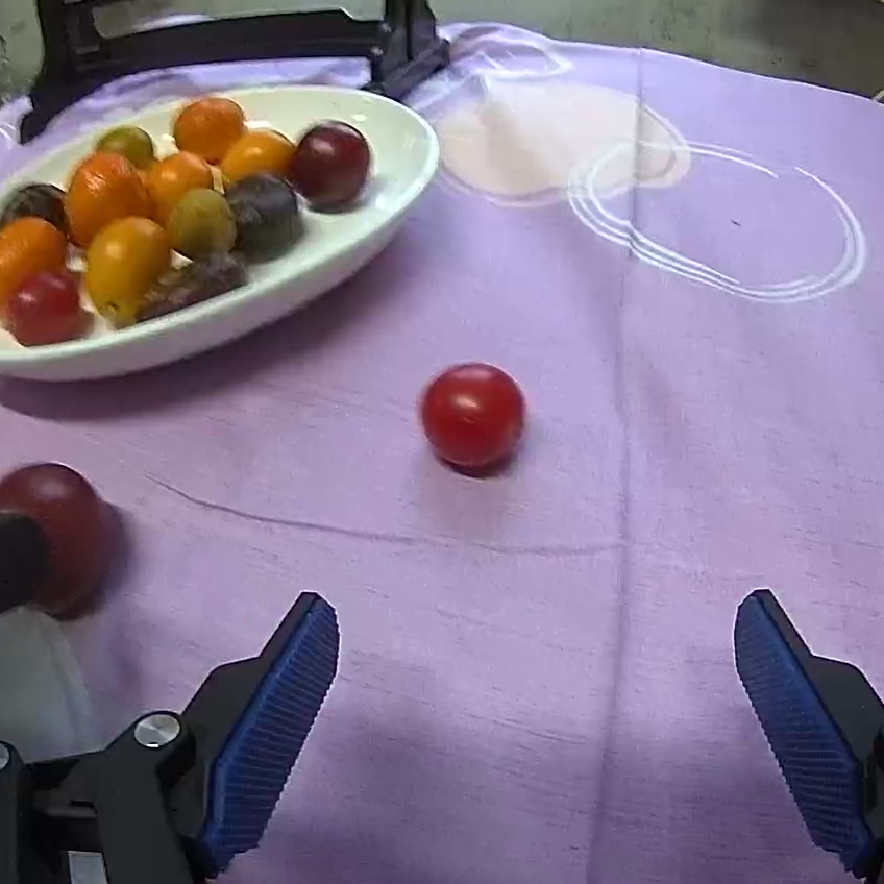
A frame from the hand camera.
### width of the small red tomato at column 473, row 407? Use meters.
0.029

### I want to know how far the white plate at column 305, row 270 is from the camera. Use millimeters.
188

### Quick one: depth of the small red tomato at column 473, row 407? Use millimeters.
175

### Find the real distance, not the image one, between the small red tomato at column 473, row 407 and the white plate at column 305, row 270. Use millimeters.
72

